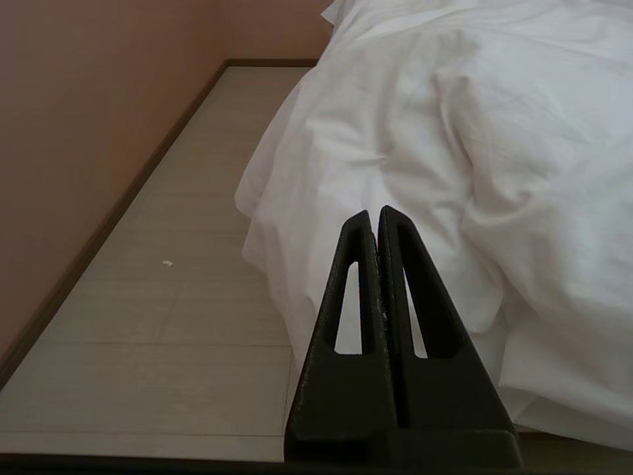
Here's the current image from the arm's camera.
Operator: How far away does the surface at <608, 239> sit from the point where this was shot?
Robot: Approx. 244mm.
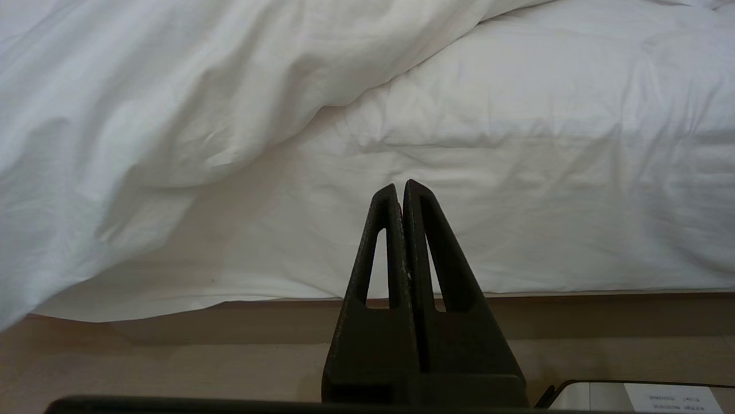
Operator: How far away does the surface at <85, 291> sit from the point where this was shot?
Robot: Approx. 441mm.
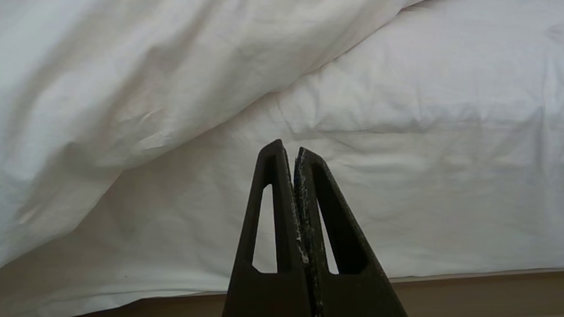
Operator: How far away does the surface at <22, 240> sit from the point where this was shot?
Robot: Approx. 234mm.
